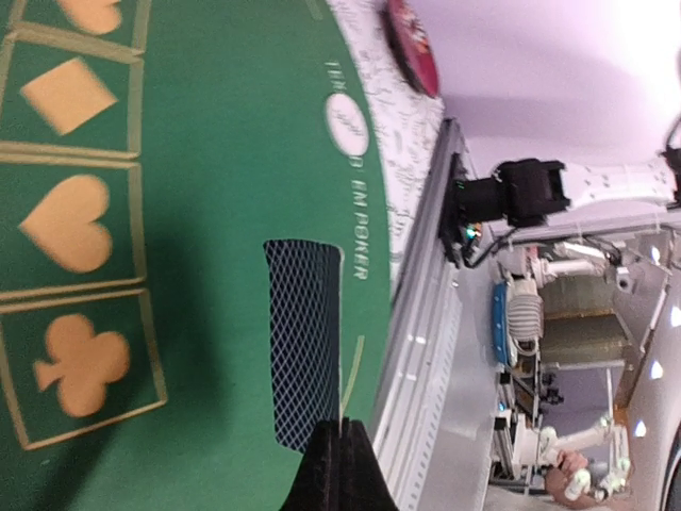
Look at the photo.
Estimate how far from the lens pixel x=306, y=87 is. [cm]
~21.5 cm
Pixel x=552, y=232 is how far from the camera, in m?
~0.673 m
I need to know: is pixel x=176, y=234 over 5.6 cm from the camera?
Yes
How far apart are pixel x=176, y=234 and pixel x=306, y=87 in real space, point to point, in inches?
~5.4 in
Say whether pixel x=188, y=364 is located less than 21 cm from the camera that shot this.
Yes
